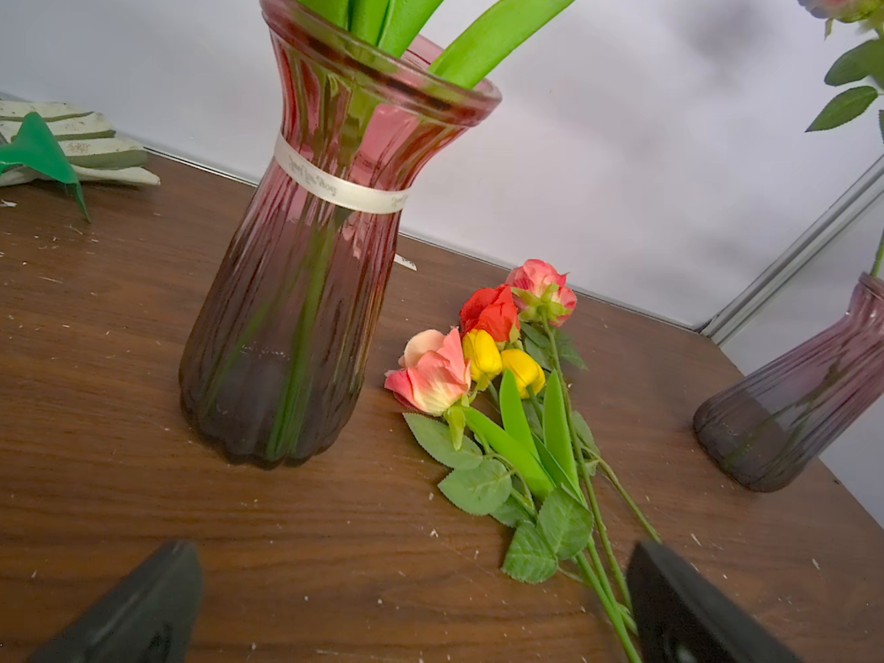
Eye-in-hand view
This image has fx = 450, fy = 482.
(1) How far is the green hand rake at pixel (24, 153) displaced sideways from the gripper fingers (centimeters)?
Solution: 26.0 cm left to line up with the green hand rake at pixel (24, 153).
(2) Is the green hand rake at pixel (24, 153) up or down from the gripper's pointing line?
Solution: In the gripper frame, the vertical direction toward the green hand rake at pixel (24, 153) is up.
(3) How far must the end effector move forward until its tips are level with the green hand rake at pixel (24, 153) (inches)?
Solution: 9.8 in.
